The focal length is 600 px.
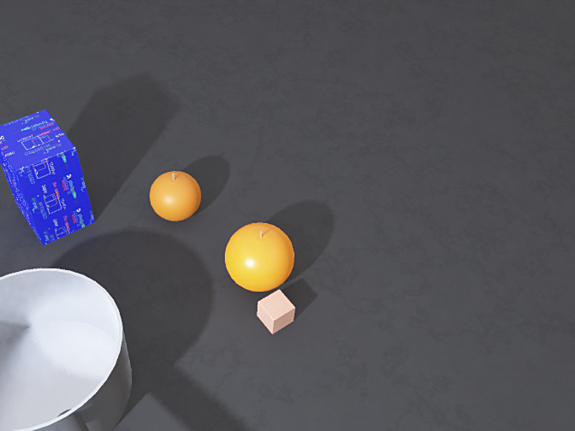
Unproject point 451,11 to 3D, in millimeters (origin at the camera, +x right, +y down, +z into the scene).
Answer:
(325, -405, 1193)

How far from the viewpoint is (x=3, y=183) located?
2.656 ft

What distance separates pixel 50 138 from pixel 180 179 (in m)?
0.159

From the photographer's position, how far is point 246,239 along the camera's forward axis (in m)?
0.683

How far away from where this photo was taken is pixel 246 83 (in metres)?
0.992

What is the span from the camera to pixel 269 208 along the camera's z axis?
0.815 metres

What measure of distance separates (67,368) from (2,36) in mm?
656

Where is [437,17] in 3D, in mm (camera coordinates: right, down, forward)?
(293, -386, 1174)

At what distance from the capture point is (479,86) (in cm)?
103.3

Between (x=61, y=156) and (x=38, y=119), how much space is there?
6.7 centimetres

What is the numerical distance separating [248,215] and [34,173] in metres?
0.269

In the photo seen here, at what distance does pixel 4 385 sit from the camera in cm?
62.2

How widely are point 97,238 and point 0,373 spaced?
19.7 centimetres

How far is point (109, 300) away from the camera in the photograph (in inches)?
23.33

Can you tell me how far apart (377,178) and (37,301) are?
1.567 feet

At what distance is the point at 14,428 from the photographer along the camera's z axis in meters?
0.595

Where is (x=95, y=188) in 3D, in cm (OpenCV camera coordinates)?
(-25.9, -3.6, 81.5)

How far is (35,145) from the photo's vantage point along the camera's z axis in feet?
2.219
